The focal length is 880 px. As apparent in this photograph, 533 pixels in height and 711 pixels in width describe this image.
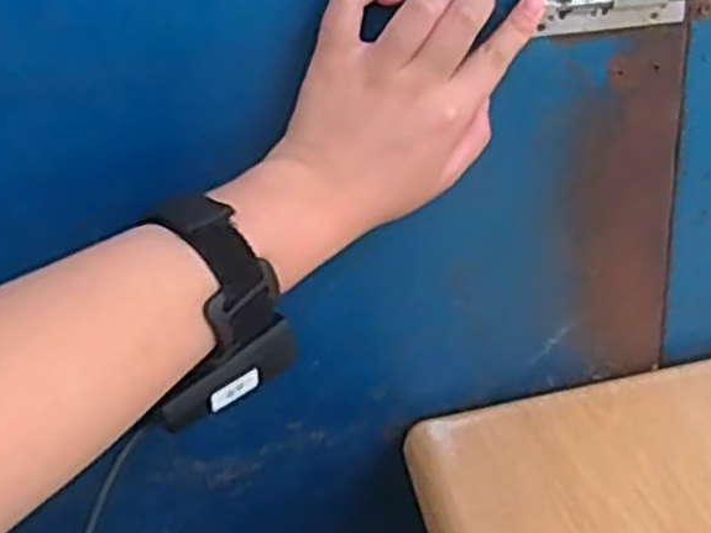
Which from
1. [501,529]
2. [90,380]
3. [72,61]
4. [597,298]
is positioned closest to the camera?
[90,380]

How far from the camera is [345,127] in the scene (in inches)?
15.61

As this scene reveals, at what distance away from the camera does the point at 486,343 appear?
53.1cm

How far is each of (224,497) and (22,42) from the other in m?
0.284

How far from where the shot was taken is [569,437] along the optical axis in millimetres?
507

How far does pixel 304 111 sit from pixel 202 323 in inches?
4.39

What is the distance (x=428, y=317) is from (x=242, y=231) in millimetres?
184

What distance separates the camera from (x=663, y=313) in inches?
21.25

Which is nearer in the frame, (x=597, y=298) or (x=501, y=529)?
(x=501, y=529)

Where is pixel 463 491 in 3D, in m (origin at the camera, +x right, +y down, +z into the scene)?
(0.060, 0.122, 0.483)

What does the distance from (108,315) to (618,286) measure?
315mm

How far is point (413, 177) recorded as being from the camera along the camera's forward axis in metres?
0.403

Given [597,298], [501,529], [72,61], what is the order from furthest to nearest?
[597,298] > [501,529] > [72,61]

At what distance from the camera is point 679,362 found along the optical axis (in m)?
0.559

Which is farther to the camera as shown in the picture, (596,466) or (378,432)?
(378,432)

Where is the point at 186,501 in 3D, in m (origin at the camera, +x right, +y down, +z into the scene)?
(-0.095, 0.135, 0.537)

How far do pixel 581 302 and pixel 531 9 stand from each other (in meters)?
0.194

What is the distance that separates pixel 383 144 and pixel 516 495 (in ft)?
0.693

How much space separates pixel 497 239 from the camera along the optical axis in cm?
49.6

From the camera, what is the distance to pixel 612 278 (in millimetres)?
518

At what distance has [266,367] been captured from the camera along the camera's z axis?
1.352ft

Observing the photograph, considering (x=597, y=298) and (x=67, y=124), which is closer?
(x=67, y=124)

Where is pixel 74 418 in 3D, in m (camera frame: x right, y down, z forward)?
(-0.093, 0.050, 0.316)
